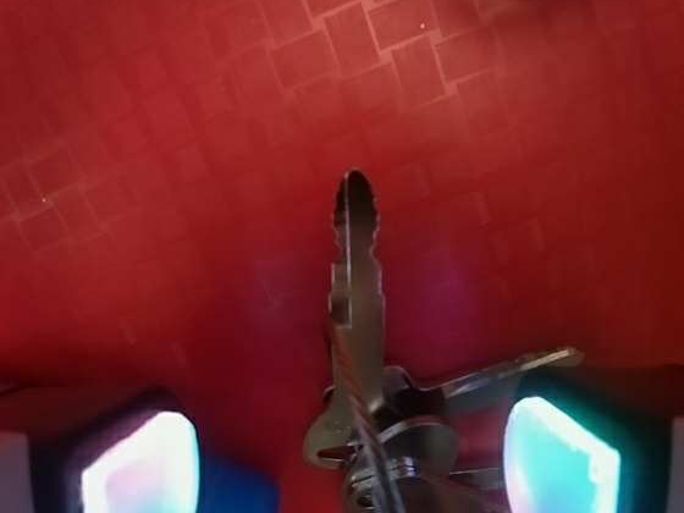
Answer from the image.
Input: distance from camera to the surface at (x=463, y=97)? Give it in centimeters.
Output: Close to 6cm.
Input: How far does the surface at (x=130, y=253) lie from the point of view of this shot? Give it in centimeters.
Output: The camera is 7cm from the surface at (x=130, y=253).
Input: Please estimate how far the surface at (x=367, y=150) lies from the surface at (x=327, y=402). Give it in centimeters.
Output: Just about 5cm.
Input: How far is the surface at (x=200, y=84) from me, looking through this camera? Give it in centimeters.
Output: Depth: 6cm.
